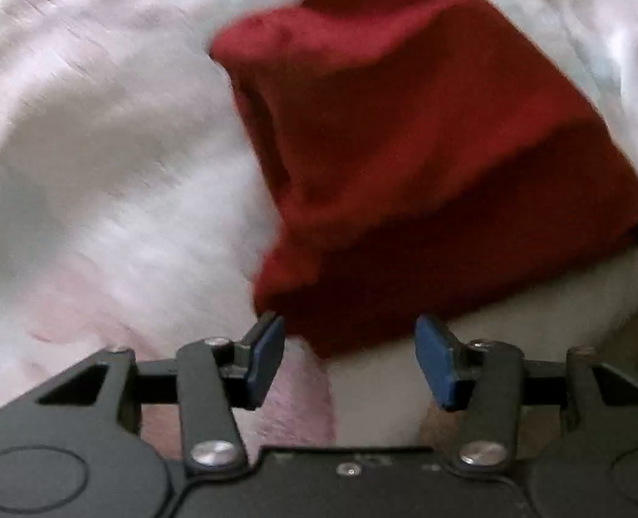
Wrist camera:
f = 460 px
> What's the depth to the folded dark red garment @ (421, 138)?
26.3 centimeters.
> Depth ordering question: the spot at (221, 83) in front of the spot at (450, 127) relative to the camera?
No.
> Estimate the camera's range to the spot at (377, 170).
25.7 centimeters.
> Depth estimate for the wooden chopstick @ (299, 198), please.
Not in this picture.
